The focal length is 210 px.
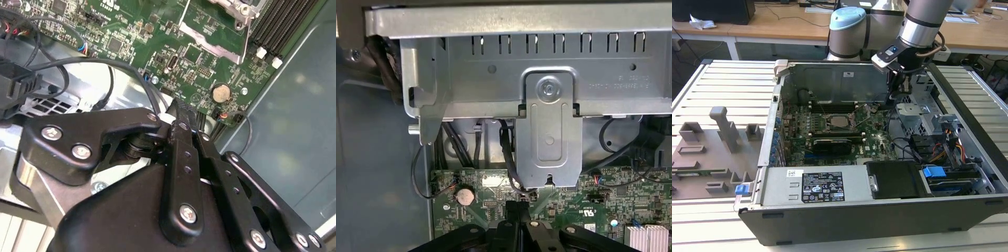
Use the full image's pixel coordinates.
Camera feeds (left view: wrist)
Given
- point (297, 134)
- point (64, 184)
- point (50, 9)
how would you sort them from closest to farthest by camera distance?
1. point (64, 184)
2. point (297, 134)
3. point (50, 9)

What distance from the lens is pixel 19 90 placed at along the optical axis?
148 mm

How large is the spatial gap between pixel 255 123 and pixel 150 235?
7.74 inches

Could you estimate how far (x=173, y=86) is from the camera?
0.749ft

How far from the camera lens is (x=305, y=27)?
20.7 cm

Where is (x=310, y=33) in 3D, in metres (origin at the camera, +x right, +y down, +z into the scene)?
(0.141, -0.091, 0.203)

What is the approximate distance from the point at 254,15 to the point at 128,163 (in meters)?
0.19

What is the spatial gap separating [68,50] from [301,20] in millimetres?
240

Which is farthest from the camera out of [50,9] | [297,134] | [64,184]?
[50,9]

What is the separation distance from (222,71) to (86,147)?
0.615ft

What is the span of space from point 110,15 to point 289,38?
179 millimetres

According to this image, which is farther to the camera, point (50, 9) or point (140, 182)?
point (50, 9)

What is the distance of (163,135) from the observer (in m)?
0.11

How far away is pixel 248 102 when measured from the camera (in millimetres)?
241

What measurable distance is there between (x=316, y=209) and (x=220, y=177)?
0.292 feet

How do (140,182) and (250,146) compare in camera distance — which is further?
(250,146)

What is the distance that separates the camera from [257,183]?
106mm

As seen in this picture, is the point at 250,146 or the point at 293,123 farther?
the point at 250,146

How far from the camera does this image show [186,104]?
6.46 inches

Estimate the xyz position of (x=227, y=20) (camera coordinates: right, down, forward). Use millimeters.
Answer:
(59, -102, 201)

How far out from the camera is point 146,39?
0.21m

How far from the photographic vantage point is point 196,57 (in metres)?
0.22

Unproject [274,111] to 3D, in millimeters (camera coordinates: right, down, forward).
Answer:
(107, -14, 206)
